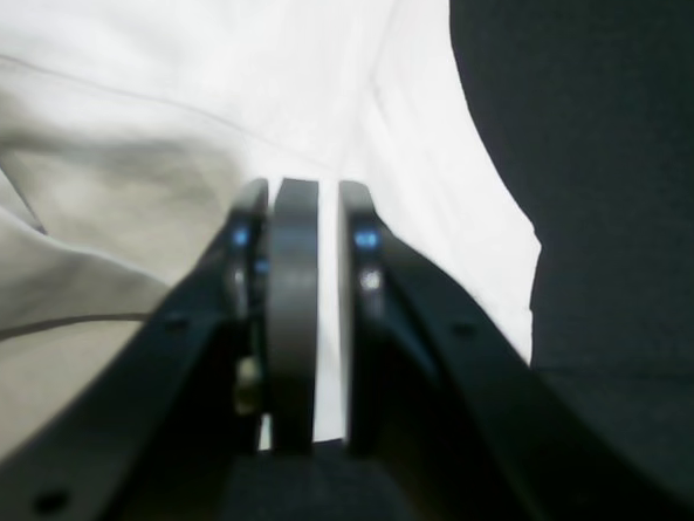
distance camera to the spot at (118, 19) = 16 cm
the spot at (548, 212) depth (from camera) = 20 cm
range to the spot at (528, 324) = 20 cm
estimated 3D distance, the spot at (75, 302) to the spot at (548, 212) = 14 cm
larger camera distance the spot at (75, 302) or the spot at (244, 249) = The spot at (75, 302)
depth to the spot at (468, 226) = 20 cm
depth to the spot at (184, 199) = 17 cm
